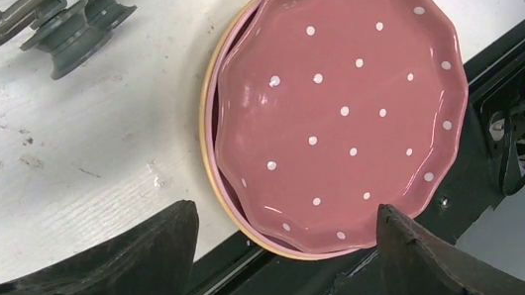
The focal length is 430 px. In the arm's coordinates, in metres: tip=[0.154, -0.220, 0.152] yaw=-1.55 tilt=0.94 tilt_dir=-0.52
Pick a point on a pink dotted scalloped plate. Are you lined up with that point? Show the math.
Pink dotted scalloped plate: pixel (342, 77)
Going straight down, the gripper lands at: (161, 165)
Gap right in the picture ≈ 0.112 m
Gap up in the picture ≈ 0.057 m
Picture right, in the arm's axes = (cos(yaw), sin(yaw)) = (cos(-1.55), sin(-1.55)) = (0.021, -1.000)
Picture up, in the arm's axes = (-sin(yaw), cos(yaw)) = (1.000, 0.021)
Move = gap right × picture right + gap up × picture up = 0.112 × (0.021, -1.000) + 0.057 × (1.000, 0.021) = (0.059, -0.111) m
Goal = tip + move = (0.154, -0.220) + (0.059, -0.111) = (0.213, -0.331) m
Length of the move = √(0.059² + (-0.111)²) = 0.126 m
Lined up (within 0.02 m)? 0.126 ≥ 0.02, so no
